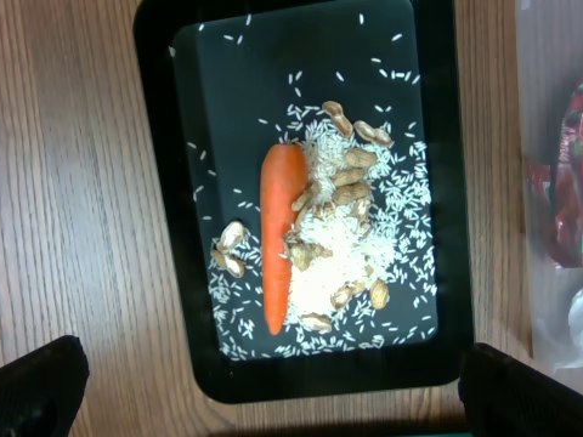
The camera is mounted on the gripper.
Find the depth of pixel 28,182.
Options: 11.2 in | 5.5 in
11.2 in
In this photo, does pixel 194,287 lie less than 8 in from the point the shot was taken from?
Options: No | Yes
No
What is the distance between the camera and pixel 235,367?
Options: 4.1 in | 2.4 in | 6.9 in | 11.8 in
11.8 in
